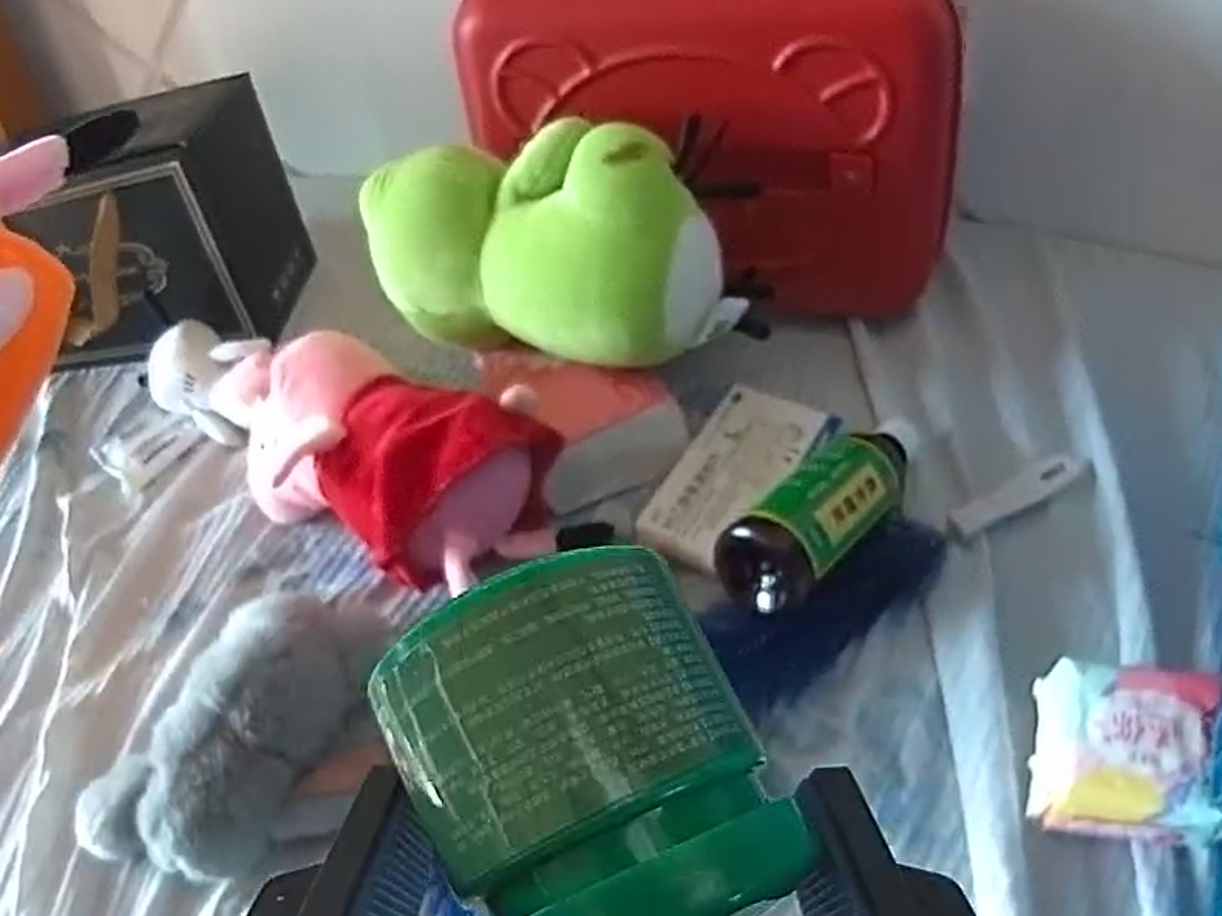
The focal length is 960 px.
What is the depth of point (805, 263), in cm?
55.2
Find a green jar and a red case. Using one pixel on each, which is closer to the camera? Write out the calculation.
Green jar: pixel (566, 729), depth ~ 9.4 cm
Red case: pixel (805, 39), depth ~ 44.4 cm
Depths: 9.4 < 44.4
Closer to the camera: green jar
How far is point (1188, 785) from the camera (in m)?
0.335
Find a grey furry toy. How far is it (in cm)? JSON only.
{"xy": [264, 709], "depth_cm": 39.6}
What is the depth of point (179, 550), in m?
0.552
